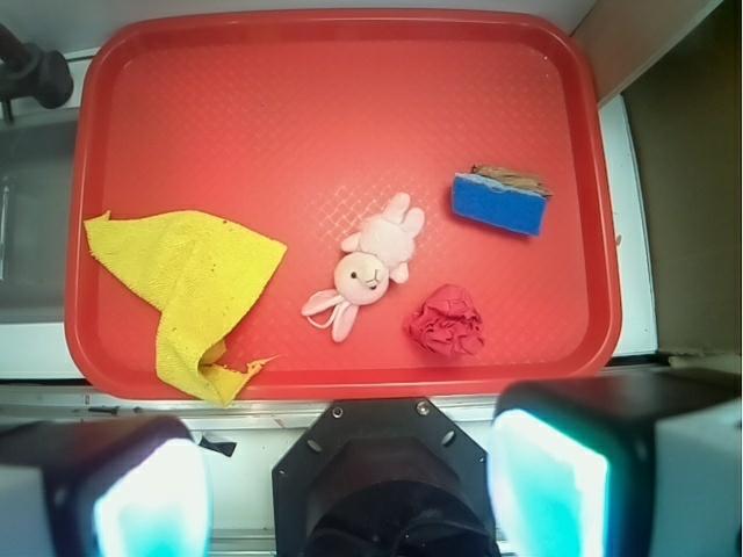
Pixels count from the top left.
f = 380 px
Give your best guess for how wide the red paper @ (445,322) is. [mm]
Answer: The red paper @ (445,322) measures 47 mm across.
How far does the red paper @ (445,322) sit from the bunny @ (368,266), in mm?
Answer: Between the bunny @ (368,266) and the red paper @ (445,322), the distance is 63 mm.
